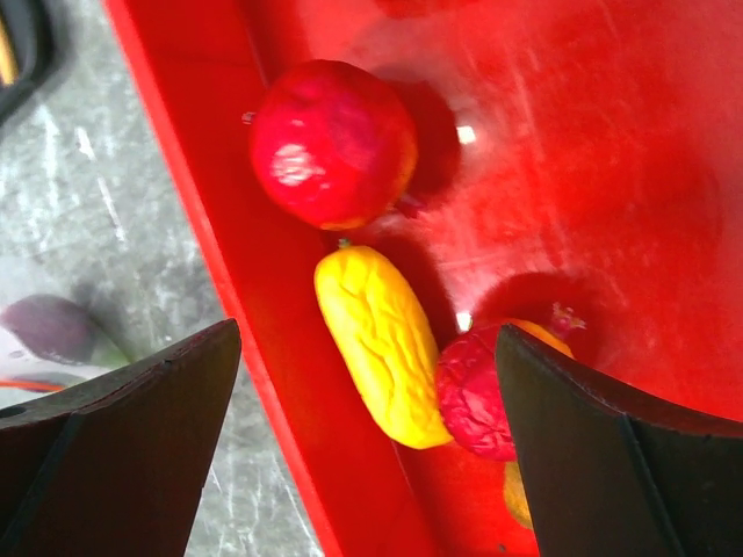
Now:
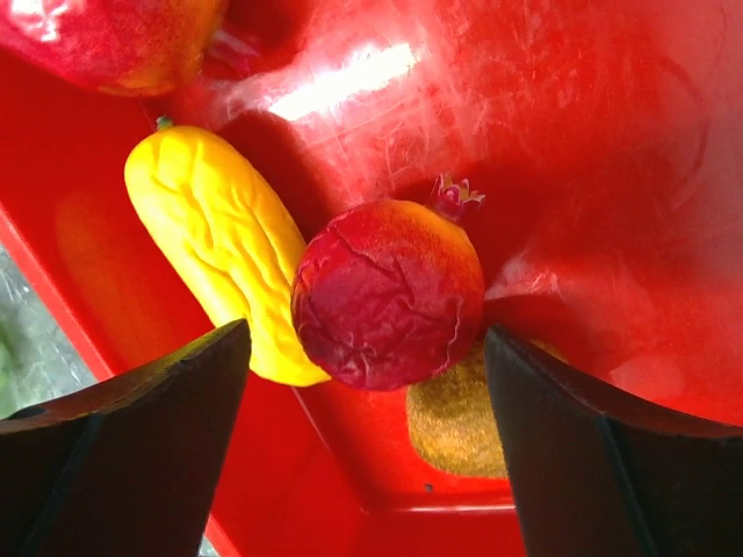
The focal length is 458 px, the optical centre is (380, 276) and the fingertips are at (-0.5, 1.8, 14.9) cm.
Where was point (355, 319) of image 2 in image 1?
[496, 407]
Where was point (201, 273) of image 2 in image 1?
[363, 355]
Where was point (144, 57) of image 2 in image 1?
[363, 212]
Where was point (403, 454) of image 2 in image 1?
[483, 515]
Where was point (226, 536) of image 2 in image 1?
out of view
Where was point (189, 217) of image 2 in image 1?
[363, 315]
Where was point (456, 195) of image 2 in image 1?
[567, 323]
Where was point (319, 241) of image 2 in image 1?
[464, 345]
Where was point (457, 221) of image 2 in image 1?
[564, 339]
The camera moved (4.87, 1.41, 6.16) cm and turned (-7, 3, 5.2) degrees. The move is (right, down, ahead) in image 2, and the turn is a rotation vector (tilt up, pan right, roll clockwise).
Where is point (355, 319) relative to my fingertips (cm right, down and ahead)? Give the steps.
Match in image 1: (496, 407)
Lens distortion: small
Without the rotation = (496, 407) rotated by (7, -3, -5.2) degrees = (477, 338)
Parallax in x = 477 - 355 = 122 px
Pixels from centre = 477 - 380 = 97 px
Depth = (focal length * move right - pixels from centre * move ahead) / parallax = (458 * 4.87 - 97 * 6.16) / 122 = (2230.46 - 597.52) / 122 = 1632.94 / 122 = 13.4 cm
Right of the camera = (x - centre x) * depth / focal length = (355 - 380) * 13.4 / 458 = -0.7 cm
Down from the camera = (y - centre y) * depth / focal length = (319 - 276) * 13.4 / 458 = 1.3 cm
From the fingertips = (right, down, depth) - fingertips = (-0.7, 1.3, 13.4) - (-0.5, 1.8, 14.9) = (-0.2, -0.5, -1.5) cm
Between the fingers? maybe
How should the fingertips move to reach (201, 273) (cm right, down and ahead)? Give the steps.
Match in image 1: (363, 355)
Lens distortion: small
Without the rotation = (363, 355) rotated by (7, -3, -5.2) degrees = (344, 301)
Parallax in x = 344 - 201 = 143 px
Pixels from centre = 344 - 380 = -36 px
Depth = (focal length * move right - pixels from centre * move ahead) / parallax = (458 * 4.87 - (-36) * 6.16) / 143 = (2230.46 - (-221.76)) / 143 = 2452.22 / 143 = 17.1 cm
Right of the camera = (x - centre x) * depth / focal length = (201 - 380) * 17.1 / 458 = -6.7 cm
Down from the camera = (y - centre y) * depth / focal length = (273 - 276) * 17.1 / 458 = -0.1 cm
From the fingertips = (right, down, depth) - fingertips = (-6.7, -0.1, 17.1) - (-0.5, 1.8, 14.9) = (-6.2, -1.9, 2.2) cm
Between the fingers? no
